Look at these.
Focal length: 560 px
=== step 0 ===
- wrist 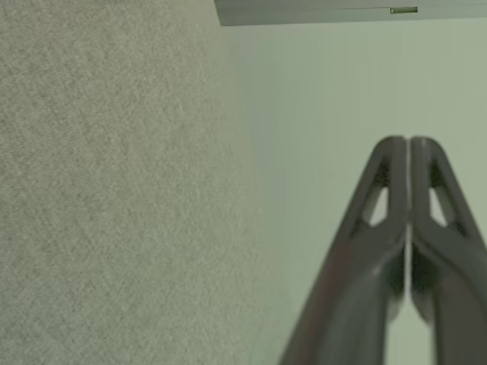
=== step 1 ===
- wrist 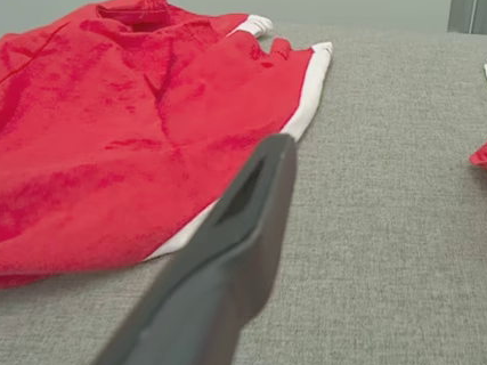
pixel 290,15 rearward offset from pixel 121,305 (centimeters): 54.0
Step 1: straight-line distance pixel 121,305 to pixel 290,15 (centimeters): 62.2
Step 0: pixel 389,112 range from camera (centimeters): 75.8
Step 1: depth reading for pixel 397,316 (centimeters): 22.5
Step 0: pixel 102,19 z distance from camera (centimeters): 26.4
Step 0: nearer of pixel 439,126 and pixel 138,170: pixel 138,170
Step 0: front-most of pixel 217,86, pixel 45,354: pixel 45,354
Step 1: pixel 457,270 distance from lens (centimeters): 23.7
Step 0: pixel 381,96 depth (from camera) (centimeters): 74.7
